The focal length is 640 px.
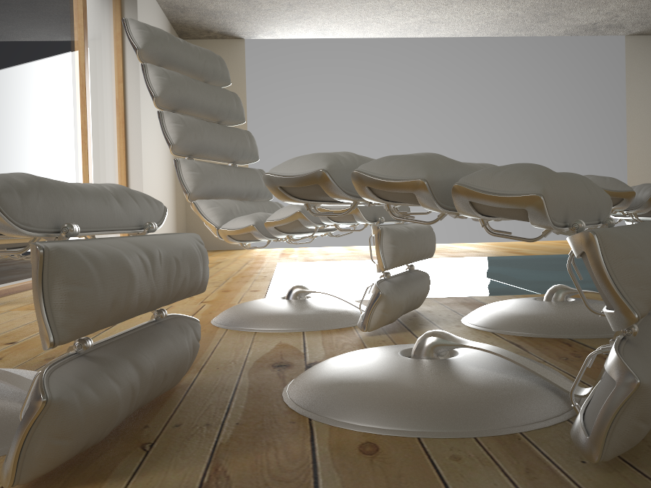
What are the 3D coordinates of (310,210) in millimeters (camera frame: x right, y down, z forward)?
(-26, -58, 1115)

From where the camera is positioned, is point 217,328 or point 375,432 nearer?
point 375,432

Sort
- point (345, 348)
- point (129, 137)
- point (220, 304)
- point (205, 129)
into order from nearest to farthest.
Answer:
point (345, 348) → point (205, 129) → point (220, 304) → point (129, 137)

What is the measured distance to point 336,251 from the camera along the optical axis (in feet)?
21.3

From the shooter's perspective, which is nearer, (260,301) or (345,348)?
(345,348)

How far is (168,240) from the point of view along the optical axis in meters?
1.10

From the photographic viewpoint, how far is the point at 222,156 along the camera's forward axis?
2.23 metres

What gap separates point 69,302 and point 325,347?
928mm

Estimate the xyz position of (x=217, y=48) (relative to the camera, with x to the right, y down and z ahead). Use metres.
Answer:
(-1.25, -2.28, 7.41)

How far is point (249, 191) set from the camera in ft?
7.37

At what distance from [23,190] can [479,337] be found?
1210mm

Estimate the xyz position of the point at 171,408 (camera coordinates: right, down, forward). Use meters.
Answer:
(-0.27, 0.28, 1.12)

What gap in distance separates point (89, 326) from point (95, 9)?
14.6ft

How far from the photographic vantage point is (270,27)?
702 cm

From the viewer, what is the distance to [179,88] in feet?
6.68

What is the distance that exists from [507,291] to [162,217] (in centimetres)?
179

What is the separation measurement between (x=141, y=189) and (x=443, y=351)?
4.59 meters

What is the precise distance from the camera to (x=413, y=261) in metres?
1.95

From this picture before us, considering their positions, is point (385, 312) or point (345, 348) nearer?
point (345, 348)

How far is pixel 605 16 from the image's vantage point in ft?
22.6

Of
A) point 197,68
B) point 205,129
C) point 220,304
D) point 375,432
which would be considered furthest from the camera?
point 220,304

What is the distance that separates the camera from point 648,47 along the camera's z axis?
25.2 ft

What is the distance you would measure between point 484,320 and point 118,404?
1194 millimetres
